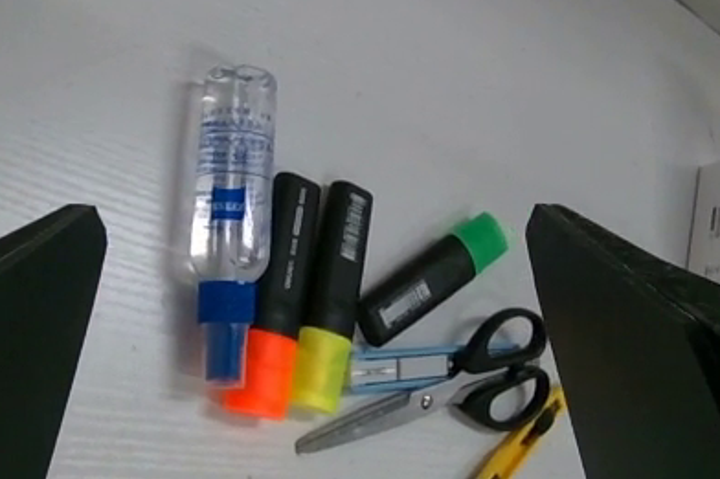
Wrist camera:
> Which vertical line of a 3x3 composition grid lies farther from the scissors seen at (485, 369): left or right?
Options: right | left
left
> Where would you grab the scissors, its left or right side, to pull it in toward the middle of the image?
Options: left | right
left
